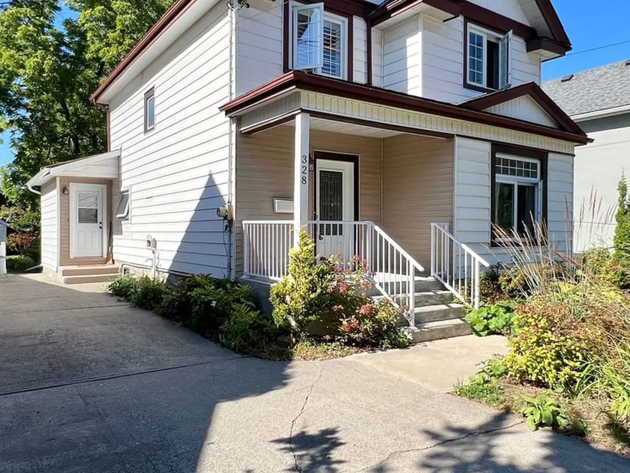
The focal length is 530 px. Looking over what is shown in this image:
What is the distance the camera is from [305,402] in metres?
5.20

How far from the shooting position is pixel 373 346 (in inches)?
292

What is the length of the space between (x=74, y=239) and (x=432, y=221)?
1051 cm

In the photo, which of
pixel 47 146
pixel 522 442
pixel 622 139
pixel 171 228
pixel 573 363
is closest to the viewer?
pixel 522 442

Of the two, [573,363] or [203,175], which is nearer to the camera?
[573,363]

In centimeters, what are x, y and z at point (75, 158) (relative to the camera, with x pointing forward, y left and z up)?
(2320, 1037, 337)

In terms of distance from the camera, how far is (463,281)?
9.74 metres

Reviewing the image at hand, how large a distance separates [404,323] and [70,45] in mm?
20608

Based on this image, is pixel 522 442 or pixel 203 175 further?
pixel 203 175

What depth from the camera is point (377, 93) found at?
8551mm

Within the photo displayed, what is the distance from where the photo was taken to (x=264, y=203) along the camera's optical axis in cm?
971

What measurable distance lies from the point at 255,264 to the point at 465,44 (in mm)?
6820

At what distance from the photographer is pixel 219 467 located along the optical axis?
3768 mm

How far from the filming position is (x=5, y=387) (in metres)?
5.64

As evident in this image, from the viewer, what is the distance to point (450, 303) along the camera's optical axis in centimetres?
897

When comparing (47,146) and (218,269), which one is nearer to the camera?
(218,269)

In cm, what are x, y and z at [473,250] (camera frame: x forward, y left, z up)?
(1032, -312, -28)

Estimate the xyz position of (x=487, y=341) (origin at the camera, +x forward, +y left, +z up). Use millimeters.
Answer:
(7797, -2571, -1565)

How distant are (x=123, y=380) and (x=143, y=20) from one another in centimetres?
1974

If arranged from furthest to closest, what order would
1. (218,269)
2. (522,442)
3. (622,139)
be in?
(622,139)
(218,269)
(522,442)

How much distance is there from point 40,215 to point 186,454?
22888 mm

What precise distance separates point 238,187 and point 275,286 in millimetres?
2552

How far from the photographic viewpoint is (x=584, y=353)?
519 centimetres
